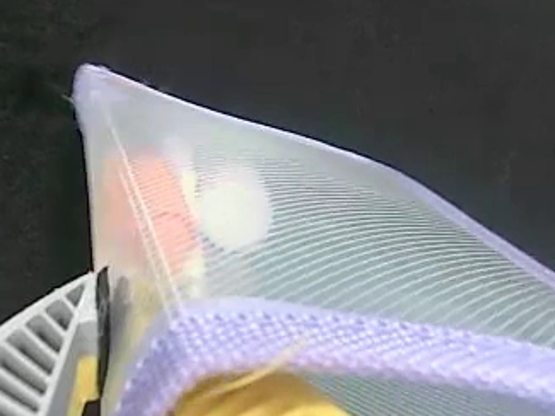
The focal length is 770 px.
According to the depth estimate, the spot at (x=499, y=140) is 40.2 cm from the camera.
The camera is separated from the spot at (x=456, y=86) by 39.4 cm.
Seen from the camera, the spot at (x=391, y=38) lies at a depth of 37.8 cm.
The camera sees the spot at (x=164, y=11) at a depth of 31.8 cm.
